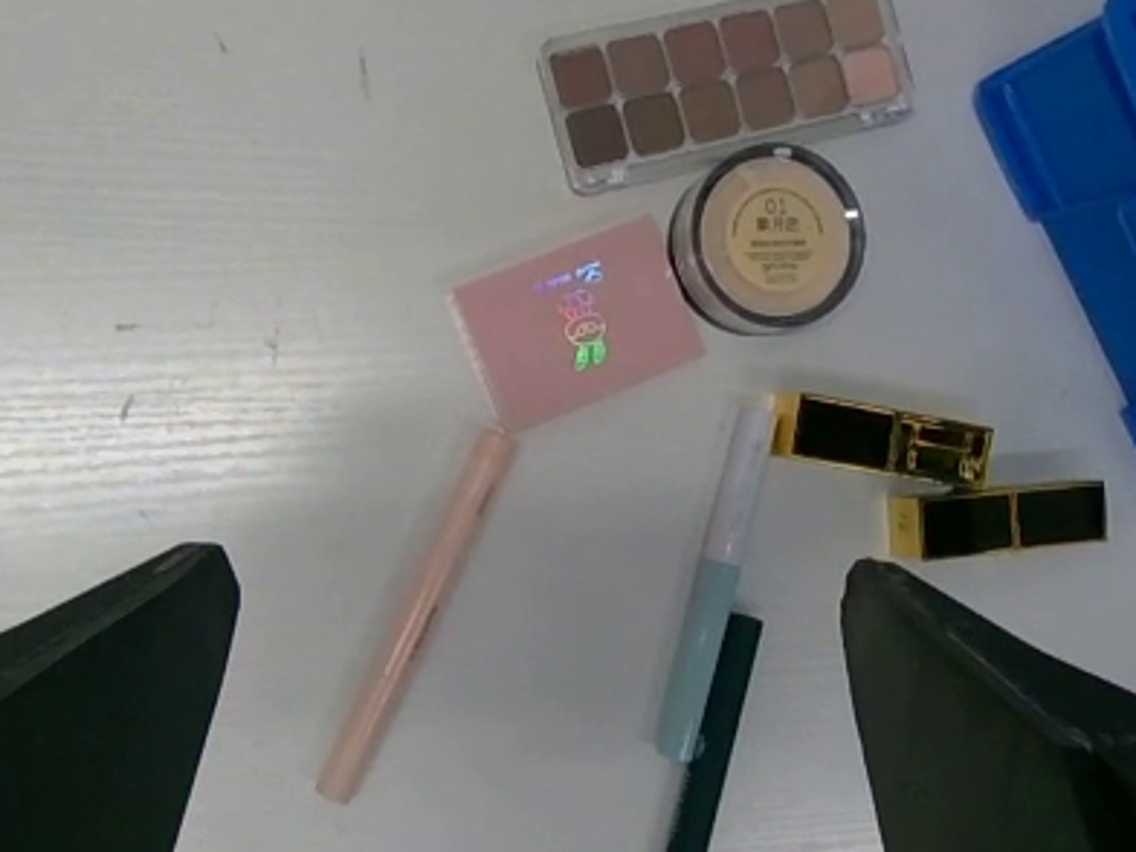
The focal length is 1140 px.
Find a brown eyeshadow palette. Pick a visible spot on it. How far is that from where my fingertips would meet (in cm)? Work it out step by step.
Where the fingertips would meet: at (529, 579), depth ~ 14.9 cm
Brown eyeshadow palette: at (665, 94), depth ~ 39.2 cm
Forward = object depth - fingertip depth = 39.2 - 14.9 = 24.3 cm
Right of the fingertips ~ 3.7 cm
Down from the fingertips ~ -14.0 cm
Total distance = sqrt(forward**2 + right**2 + down**2) = sqrt(24.3**2 + 3.7**2 + (-14.0)**2) = 28.3 cm
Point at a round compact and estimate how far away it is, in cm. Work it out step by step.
Position in the image: (766, 244)
Edge pixels: (682, 285), (856, 198)
Size in the image = sqrt((856 - 682)**2 + (285 - 198)**2) = 195 px
True size ~ 6.6 cm
Distance = focal length * true size / size in the image = 1140 * 6.6 / 195 = 38.6 cm
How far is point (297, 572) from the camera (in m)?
0.37
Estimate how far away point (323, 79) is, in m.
0.37
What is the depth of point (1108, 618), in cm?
43.1
